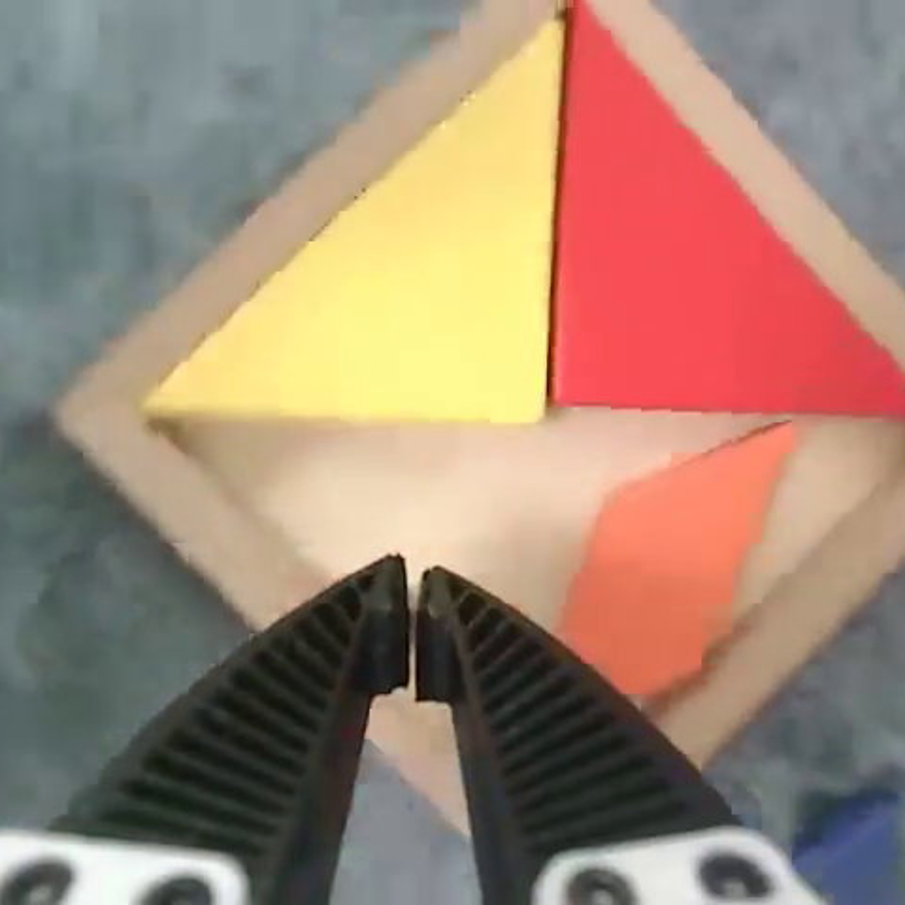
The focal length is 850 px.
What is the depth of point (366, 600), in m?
0.117
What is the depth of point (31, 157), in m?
0.150
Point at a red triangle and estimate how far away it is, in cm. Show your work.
Location: (689, 310)
Endpoints: (552, 389), (757, 210)
Size in the image = √((757 - 552)² + (389 - 210)²) = 272 px
Physical size ≈ 4.7 cm
Depth = focal length × physical size / size in the image = 850 × 4.7 / 272 = 14.7 cm
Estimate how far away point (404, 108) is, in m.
0.144
